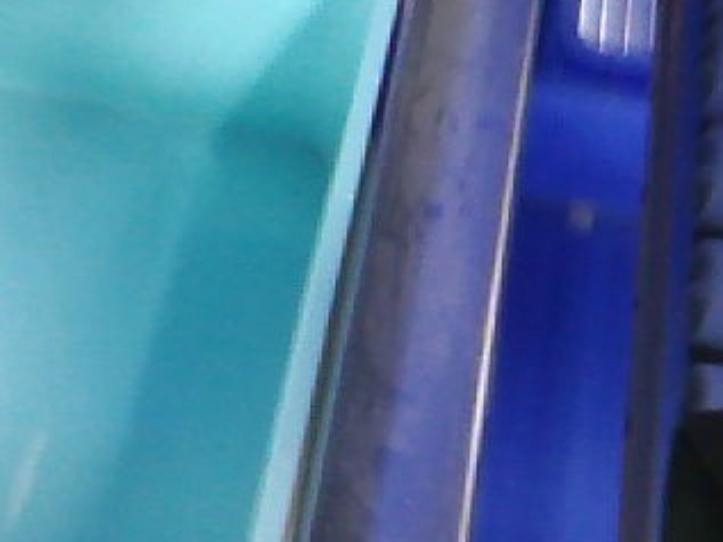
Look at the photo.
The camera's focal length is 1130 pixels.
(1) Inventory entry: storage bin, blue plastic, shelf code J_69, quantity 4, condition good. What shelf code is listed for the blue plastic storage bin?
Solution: J_69
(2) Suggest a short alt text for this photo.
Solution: Blurry teal and blue surfaces
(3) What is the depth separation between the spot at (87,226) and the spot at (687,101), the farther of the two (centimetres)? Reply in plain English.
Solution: From the camera, the spot at (687,101) is more distant than the spot at (87,226) by 5.0 centimetres.
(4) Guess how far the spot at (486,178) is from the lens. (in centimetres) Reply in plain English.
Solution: The distance from the camera to the spot at (486,178) is 29.6 centimetres.
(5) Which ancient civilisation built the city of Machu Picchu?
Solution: The Inca built Machu Picchu.
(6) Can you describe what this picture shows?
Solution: It is a blurry close-up of a smooth teal surface with a pale edge on the left, a greyish-purple strip beside it, and a shiny deep blue area on the right.
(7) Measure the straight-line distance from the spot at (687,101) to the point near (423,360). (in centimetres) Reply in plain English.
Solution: Between the spot at (687,101) and the point near (423,360), the distance is 12.9 centimetres.
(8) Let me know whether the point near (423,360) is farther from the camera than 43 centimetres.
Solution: no
